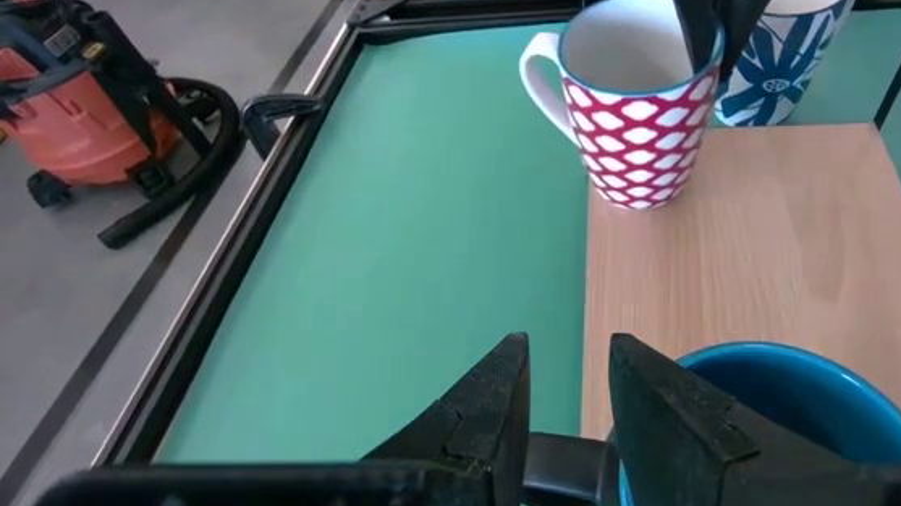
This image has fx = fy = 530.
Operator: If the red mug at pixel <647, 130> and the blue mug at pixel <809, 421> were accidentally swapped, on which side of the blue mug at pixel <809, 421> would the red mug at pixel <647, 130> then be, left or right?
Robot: Right
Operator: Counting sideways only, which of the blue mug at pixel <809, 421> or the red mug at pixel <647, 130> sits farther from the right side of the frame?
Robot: The red mug
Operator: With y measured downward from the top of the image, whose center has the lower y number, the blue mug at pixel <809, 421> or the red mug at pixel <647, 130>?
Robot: The red mug
